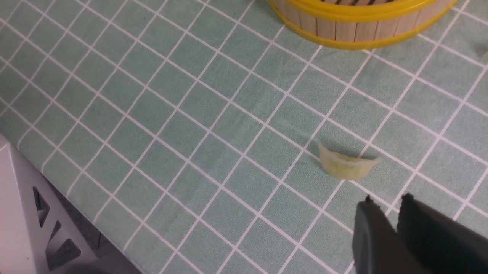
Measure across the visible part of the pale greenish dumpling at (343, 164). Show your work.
Physical size ≈ 5.6 cm
Edges: (313, 156), (370, 171)
Apparent size = √((370 − 313)² + (171 − 156)²) = 59 px
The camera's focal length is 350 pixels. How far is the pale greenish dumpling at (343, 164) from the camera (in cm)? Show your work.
Distance = focal length × physical size ÷ apparent size = 350 × 5.6 ÷ 59 = 33.2 cm
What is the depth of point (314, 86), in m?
0.36
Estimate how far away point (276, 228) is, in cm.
33.8
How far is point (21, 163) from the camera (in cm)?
45.9
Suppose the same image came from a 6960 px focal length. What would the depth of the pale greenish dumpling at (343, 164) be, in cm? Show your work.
Distance = focal length × physical size ÷ apparent size = 6960 × 5.6 ÷ 59 = 660.6 cm
